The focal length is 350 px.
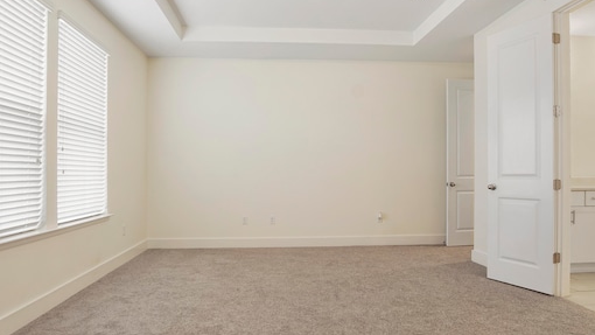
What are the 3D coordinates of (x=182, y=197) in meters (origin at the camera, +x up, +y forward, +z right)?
(-0.44, 5.16, -1.67)

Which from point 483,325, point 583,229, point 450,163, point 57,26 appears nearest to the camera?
point 483,325

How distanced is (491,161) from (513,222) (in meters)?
0.64

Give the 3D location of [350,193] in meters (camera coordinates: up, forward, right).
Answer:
(-0.39, 5.26, 0.80)

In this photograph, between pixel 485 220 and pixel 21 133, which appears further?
pixel 485 220

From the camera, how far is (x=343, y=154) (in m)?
5.28

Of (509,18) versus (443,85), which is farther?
(443,85)

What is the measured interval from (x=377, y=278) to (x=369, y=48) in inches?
118

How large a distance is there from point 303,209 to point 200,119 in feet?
6.60

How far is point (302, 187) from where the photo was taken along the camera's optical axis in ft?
17.2

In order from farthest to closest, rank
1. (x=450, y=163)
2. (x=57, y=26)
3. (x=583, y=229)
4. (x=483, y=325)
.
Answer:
1. (x=450, y=163)
2. (x=583, y=229)
3. (x=57, y=26)
4. (x=483, y=325)

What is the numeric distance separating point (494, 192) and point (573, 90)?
78.4 inches

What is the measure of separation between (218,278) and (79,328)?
1.35 m

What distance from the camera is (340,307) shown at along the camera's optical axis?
278 cm

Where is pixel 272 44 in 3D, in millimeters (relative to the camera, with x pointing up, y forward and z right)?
(1599, 4646, -322)

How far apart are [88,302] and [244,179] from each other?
262 centimetres

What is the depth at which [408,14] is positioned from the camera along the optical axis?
164 inches

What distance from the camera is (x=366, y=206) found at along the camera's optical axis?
5263mm

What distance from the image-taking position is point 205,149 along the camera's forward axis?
17.0 feet

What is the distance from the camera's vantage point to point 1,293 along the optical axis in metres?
2.36

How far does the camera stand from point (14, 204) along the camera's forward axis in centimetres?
254

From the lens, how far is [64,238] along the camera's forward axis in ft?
10.1
